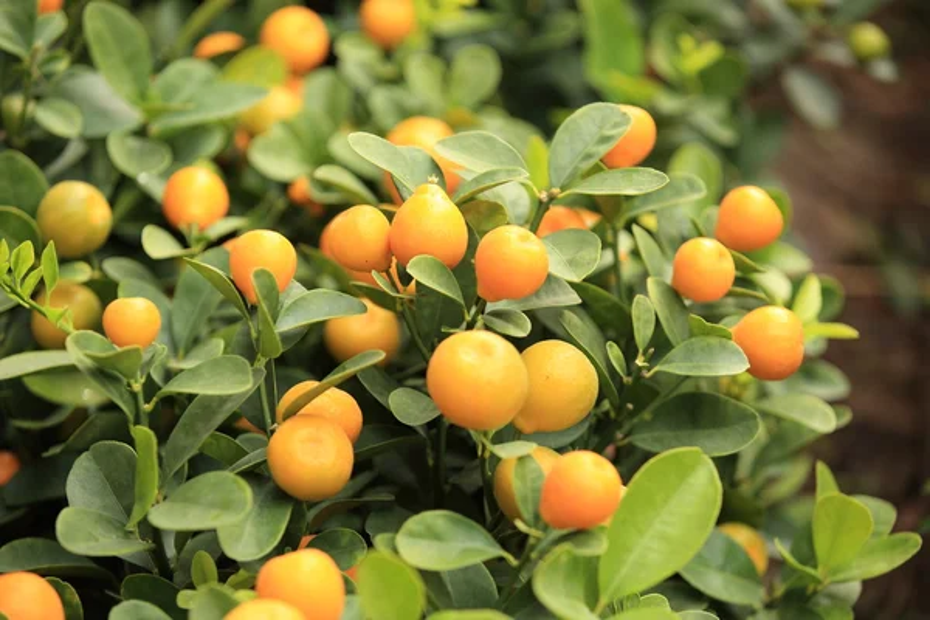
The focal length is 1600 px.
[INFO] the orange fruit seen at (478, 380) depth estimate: 522 millimeters
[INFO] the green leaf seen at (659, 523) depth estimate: 540 millimeters
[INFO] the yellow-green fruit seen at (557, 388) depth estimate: 562 millimeters
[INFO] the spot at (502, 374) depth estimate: 525 millimeters
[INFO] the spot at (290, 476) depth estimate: 549 millimeters
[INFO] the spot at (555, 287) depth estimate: 594 millimeters
